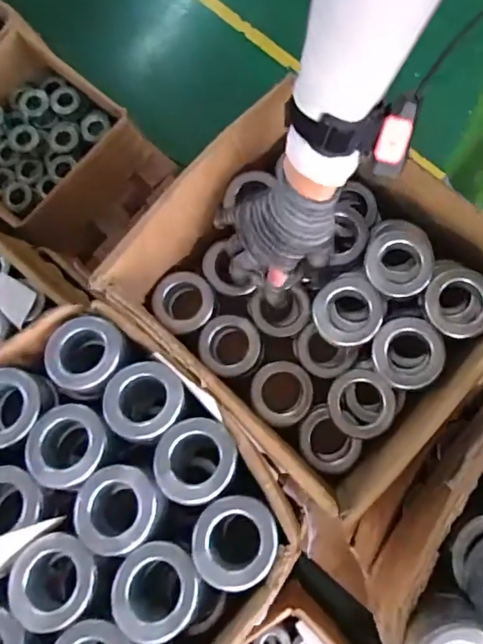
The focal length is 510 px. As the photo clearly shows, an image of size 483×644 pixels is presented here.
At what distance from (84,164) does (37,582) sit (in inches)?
30.52

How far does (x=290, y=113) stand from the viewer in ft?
1.309

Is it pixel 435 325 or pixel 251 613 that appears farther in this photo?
pixel 435 325

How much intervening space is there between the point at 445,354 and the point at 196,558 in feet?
0.933

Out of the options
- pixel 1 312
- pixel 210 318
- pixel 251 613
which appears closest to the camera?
pixel 251 613

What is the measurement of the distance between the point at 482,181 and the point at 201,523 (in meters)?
0.572

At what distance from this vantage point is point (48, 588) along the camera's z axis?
0.504 m

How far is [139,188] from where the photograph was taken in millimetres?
1294

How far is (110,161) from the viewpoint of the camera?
42.33 inches

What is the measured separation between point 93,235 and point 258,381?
2.466ft

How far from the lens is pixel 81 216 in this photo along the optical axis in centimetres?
113.1

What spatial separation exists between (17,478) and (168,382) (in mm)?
151

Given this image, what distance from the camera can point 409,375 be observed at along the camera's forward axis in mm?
485

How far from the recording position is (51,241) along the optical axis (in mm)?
1121

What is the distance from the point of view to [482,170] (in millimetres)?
665

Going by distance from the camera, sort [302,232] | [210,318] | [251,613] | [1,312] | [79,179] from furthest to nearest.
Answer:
1. [79,179]
2. [1,312]
3. [210,318]
4. [302,232]
5. [251,613]

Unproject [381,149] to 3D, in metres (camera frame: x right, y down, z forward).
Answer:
(0.117, -0.145, 0.404)

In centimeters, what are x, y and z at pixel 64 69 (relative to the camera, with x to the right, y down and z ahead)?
(-36.7, -53.6, 108.8)

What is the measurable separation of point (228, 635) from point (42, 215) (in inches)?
33.84

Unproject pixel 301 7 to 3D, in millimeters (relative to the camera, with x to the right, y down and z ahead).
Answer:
(243, -1272, 1943)

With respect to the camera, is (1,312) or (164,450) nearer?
(164,450)

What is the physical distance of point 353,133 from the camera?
38.3 centimetres
